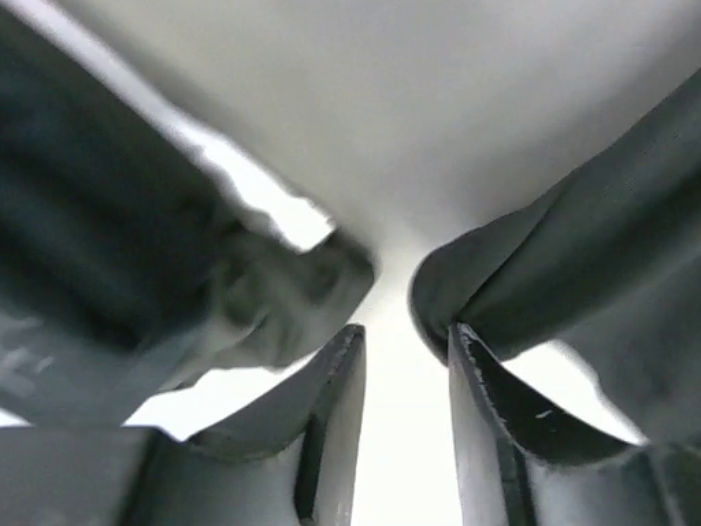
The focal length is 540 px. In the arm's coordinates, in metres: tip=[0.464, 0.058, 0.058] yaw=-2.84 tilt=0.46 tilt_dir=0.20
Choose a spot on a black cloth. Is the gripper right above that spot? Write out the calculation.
Black cloth: at (675, 258)
Where the gripper would land: (420, 308)
Offset right in the picture ~ 0.058 m
Offset up in the picture ~ 0.032 m
Picture right, in the arm's axes = (cos(yaw), sin(yaw)) = (cos(-2.84), sin(-2.84)) = (-0.955, -0.297)
Picture up, in the arm's axes = (-sin(yaw), cos(yaw)) = (0.297, -0.955)
Move = offset right * picture right + offset up * picture up = 0.058 * (-0.955, -0.297) + 0.032 * (0.297, -0.955) = (-0.046, -0.048) m
Target = tip + move = (0.464, 0.058) + (-0.046, -0.048) = (0.418, 0.010) m
Length of the move = sqrt((-0.046)**2 + (-0.048)**2) = 0.066 m
Lined up (within 0.02 m)? 0.066 >= 0.02, so no
